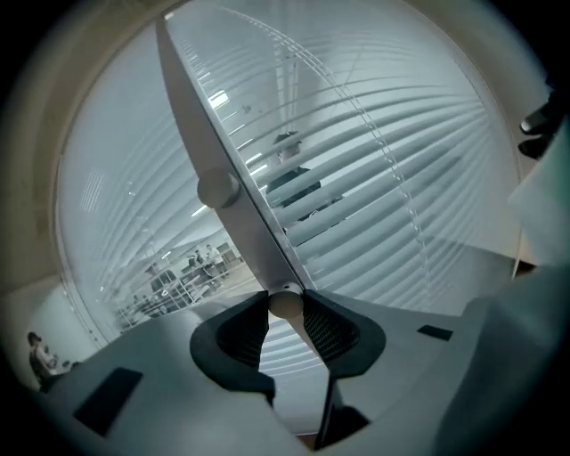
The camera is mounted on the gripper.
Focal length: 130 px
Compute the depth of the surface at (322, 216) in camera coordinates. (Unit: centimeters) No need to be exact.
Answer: About 13 centimeters.
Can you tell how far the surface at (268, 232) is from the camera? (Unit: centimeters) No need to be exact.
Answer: About 11 centimeters.
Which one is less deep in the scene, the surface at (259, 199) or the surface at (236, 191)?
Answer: The surface at (236, 191).
